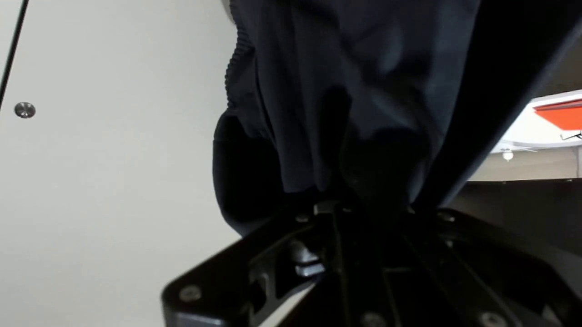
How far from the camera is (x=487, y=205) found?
6.250 feet

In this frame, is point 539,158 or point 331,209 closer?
point 331,209

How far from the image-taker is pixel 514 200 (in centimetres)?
179.6

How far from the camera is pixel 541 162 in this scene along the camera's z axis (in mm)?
1784

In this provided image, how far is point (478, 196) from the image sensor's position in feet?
6.456

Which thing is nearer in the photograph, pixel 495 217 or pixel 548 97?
pixel 548 97

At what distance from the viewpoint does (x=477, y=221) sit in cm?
11.9

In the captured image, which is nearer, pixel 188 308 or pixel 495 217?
pixel 188 308

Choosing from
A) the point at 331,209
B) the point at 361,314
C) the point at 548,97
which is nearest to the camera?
the point at 361,314

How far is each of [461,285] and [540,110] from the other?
1.557 meters

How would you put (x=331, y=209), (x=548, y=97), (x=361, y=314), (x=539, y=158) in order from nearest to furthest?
(x=361, y=314), (x=331, y=209), (x=548, y=97), (x=539, y=158)

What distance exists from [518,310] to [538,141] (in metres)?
2.000

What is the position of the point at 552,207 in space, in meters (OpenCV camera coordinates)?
(1.277, 0.212, 1.647)

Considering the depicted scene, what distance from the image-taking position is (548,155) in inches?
69.82

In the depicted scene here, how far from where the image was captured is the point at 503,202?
1.838 meters

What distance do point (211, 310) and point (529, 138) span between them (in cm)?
198.4

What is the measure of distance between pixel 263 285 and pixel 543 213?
6.612 ft

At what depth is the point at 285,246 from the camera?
10.9cm

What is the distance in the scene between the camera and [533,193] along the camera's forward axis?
174.1 centimetres

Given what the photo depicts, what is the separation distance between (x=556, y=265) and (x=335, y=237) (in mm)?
63

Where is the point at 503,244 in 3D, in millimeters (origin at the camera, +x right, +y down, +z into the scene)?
(67, 26, 106)

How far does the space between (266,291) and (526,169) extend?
2.147 metres

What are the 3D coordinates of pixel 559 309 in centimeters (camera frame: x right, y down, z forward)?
(7.1, 3.9, 8.9)
